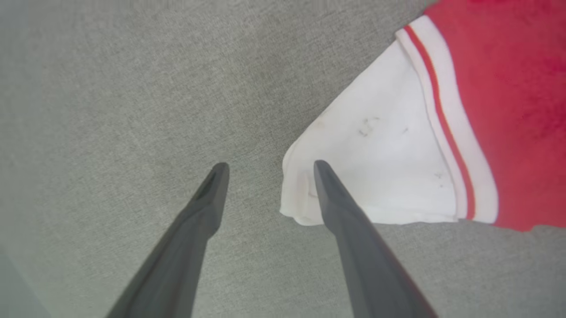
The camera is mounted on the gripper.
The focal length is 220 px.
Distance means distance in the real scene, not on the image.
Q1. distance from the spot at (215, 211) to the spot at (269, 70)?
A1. 9.3 cm

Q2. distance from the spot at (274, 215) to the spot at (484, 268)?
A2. 15.2 cm

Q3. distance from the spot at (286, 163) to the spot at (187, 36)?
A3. 10.6 cm

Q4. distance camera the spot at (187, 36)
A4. 14.1 cm

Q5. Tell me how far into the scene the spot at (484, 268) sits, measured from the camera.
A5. 14.3 cm

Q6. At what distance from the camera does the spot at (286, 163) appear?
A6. 14.3 cm

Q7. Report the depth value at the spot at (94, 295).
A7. 18.6 cm

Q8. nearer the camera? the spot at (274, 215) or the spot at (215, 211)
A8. the spot at (215, 211)

